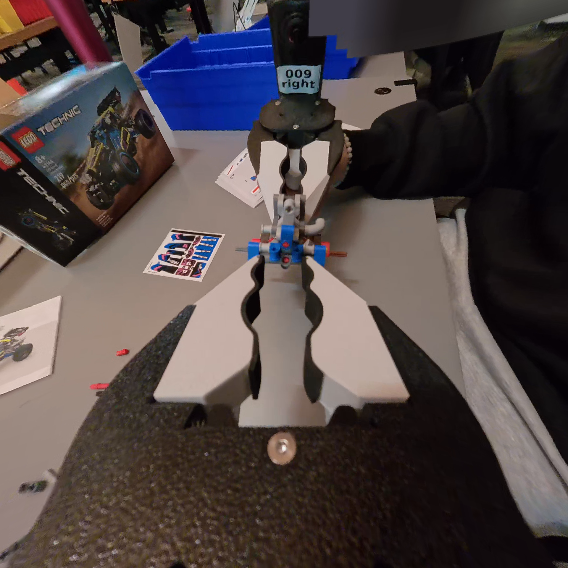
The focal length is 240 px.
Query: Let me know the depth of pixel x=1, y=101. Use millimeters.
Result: About 313 mm.
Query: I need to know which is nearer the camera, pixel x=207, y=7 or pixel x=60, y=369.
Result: Pixel x=60, y=369.
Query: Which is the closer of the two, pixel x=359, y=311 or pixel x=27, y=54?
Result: Pixel x=359, y=311.
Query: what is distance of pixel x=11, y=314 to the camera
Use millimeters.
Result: About 291 mm.
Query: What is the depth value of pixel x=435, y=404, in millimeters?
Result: About 62 mm.
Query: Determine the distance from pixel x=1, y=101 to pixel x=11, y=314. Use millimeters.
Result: About 280 mm.
